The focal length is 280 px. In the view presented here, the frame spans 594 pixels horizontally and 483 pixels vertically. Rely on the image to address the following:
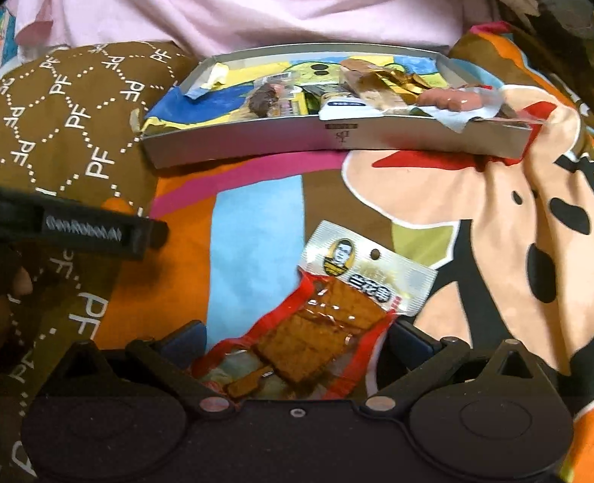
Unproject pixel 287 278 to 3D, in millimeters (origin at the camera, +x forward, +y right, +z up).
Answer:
(171, -6, -22)

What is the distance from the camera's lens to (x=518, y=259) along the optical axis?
158 mm

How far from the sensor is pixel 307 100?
0.840 feet

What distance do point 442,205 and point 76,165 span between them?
328 mm

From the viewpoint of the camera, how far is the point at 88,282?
0.535 ft

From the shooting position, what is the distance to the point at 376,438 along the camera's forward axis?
1.74 inches

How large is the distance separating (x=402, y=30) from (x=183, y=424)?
544 millimetres

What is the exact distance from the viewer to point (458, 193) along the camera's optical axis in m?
0.199

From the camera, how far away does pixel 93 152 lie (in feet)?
0.709

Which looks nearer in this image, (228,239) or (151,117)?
(228,239)

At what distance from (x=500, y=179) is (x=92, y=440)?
0.936 ft

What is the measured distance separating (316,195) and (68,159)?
0.794ft

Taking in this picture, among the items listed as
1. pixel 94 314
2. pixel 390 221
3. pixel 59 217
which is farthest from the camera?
pixel 390 221

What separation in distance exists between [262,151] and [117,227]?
0.148 meters

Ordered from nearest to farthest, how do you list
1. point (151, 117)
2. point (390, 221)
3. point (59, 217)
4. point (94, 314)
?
point (59, 217), point (94, 314), point (390, 221), point (151, 117)

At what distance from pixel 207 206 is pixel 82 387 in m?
0.158

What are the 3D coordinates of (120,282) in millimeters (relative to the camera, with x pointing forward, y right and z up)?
(167, -122, -27)

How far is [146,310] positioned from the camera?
0.153 meters

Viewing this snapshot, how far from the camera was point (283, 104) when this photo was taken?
248mm

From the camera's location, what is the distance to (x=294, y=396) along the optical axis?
11.4cm

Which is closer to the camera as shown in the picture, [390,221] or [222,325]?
[222,325]

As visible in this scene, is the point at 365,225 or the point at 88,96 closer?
the point at 365,225

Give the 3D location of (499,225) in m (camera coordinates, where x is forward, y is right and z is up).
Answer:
(0.178, 0.156, 0.014)
